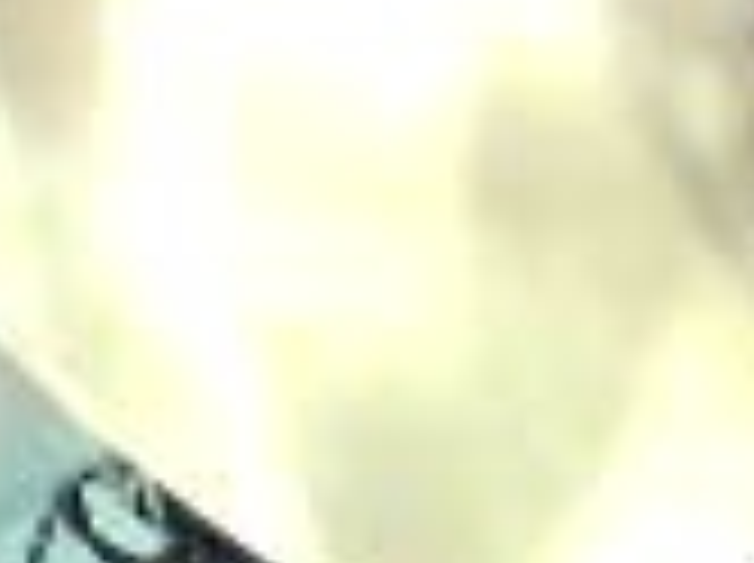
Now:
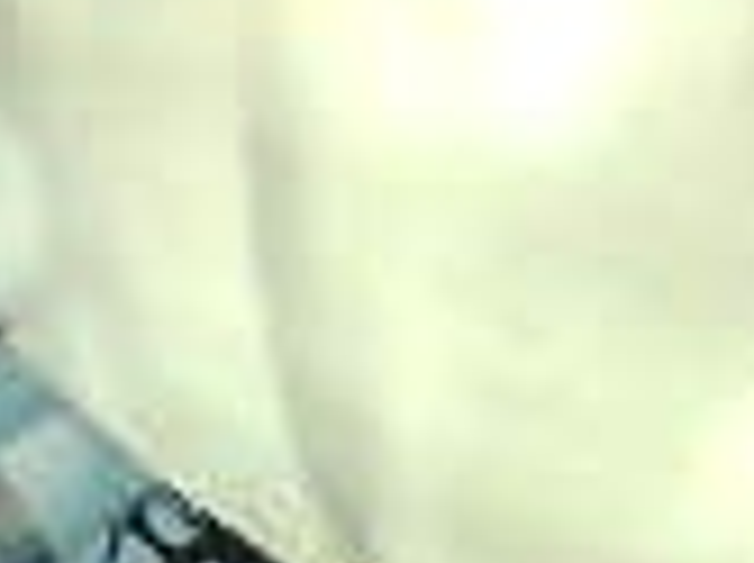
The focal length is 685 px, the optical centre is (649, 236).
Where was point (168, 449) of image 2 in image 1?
[101, 385]
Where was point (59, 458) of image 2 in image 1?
out of view
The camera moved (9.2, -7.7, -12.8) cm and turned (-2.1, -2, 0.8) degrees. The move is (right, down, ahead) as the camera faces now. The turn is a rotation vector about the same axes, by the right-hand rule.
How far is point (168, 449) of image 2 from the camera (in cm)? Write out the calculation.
Same point in image 1: (101, 385)
Lens distortion: too large to triangulate
Depth ≈ 34.6 cm
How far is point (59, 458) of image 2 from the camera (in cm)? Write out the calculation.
Same point in image 1: out of view, so can't triangulate
Depth ≈ 37.4 cm
